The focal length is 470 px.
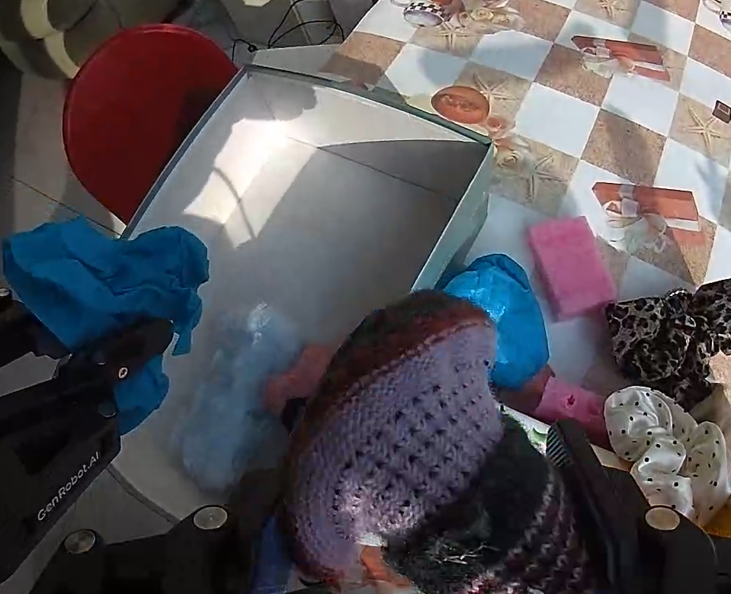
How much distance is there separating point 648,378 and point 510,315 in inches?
4.16

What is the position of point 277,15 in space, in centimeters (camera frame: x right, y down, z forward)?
(-25.4, -72.7, 105.8)

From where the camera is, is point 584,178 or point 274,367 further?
point 584,178

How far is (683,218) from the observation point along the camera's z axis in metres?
0.314

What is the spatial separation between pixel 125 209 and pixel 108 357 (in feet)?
2.191

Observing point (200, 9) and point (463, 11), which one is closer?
point (463, 11)

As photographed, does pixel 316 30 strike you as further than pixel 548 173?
Yes

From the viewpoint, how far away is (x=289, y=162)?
402 mm

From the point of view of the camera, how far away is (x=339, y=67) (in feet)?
1.397

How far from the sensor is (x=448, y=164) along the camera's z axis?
12.36 inches

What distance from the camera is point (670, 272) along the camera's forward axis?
1.005ft

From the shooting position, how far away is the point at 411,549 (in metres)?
0.078

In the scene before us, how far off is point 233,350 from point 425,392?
258 millimetres

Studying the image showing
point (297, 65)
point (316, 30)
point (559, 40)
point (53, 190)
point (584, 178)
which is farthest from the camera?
point (53, 190)

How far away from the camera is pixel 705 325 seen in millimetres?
258

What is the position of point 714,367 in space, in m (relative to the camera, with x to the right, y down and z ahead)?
(0.260, 0.054, 0.279)

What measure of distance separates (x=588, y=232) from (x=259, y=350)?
0.247 metres

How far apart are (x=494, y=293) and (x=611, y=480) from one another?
209mm

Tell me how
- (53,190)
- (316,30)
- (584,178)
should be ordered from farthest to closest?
(53,190), (316,30), (584,178)

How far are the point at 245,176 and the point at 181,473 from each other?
0.809ft

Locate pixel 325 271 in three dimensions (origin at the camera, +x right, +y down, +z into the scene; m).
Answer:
(-0.032, -0.019, 0.365)

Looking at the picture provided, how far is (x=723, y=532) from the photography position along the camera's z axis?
6.72 inches

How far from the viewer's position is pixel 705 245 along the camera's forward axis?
30.4cm
